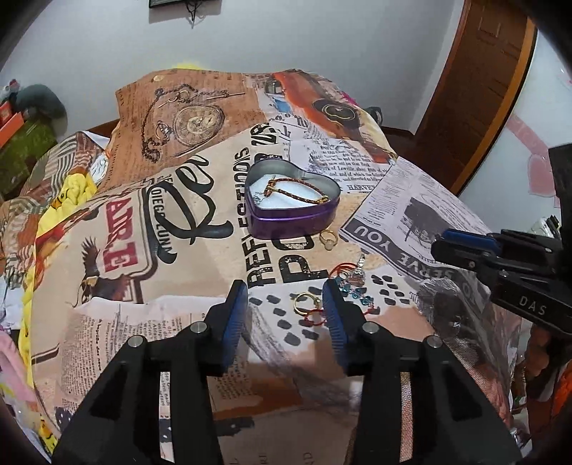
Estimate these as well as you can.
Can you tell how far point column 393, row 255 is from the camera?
0.205 metres.
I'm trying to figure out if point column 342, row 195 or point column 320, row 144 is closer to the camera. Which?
Point column 342, row 195.
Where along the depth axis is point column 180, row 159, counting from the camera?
0.406 metres.
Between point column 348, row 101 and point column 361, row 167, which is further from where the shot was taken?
Point column 348, row 101.
